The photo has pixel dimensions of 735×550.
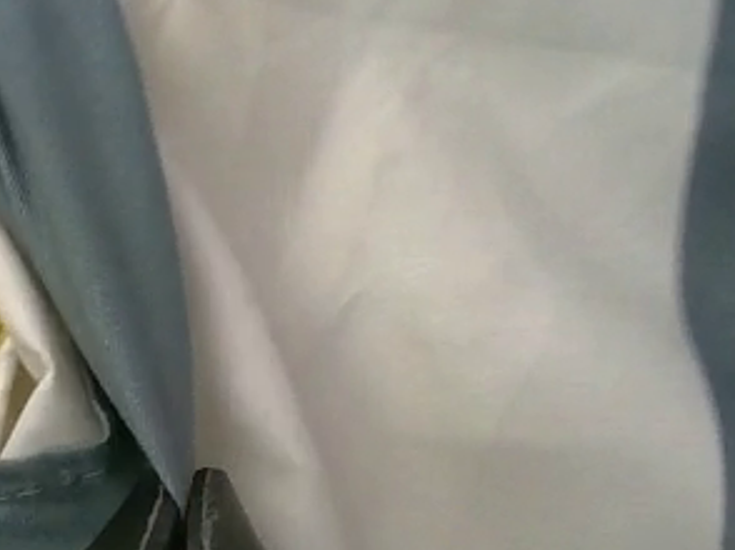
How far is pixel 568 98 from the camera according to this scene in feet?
0.74

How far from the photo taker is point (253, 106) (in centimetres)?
22.0

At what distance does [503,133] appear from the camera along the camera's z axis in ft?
0.72

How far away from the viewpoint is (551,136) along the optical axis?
0.725 feet

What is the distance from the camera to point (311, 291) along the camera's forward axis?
206 mm

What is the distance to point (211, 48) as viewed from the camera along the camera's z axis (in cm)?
22.3

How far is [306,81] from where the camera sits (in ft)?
0.74

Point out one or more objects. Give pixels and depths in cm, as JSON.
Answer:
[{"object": "pillowcase", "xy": [431, 271], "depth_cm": 20.7}]

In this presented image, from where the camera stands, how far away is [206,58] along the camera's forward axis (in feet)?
0.73
